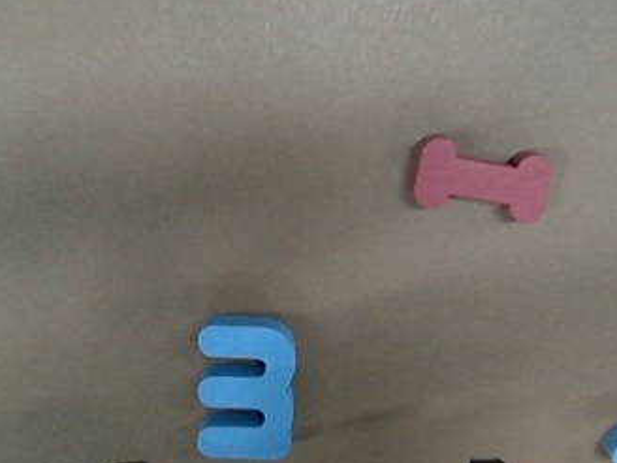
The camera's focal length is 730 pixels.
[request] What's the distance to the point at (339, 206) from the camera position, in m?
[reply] around 0.178 metres
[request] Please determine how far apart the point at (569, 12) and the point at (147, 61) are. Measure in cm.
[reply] around 9.8 centimetres
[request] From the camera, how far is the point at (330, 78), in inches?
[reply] around 6.7 inches
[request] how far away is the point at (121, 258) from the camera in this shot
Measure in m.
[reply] around 0.182 metres
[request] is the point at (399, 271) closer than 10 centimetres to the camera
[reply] nope
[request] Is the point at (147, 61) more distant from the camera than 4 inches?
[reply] yep
